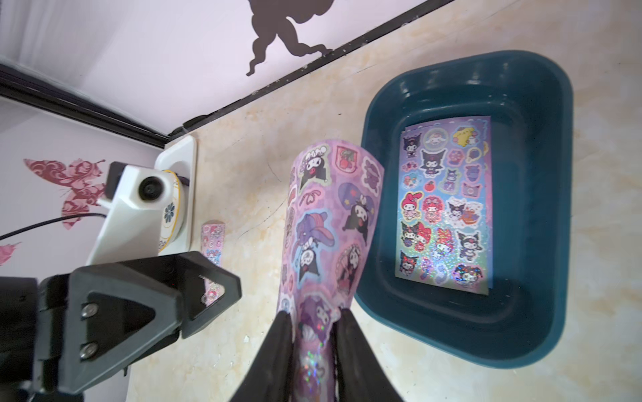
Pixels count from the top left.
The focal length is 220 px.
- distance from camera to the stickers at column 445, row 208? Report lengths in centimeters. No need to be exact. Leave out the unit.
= 25
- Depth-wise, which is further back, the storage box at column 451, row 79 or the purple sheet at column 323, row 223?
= storage box
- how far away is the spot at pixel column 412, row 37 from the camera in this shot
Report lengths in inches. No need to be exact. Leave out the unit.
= 12
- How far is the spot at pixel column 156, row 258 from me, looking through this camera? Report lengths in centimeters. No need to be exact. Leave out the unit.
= 19
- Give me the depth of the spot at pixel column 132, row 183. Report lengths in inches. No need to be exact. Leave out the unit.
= 7
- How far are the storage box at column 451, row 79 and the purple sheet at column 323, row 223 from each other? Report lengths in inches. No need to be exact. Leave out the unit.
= 9
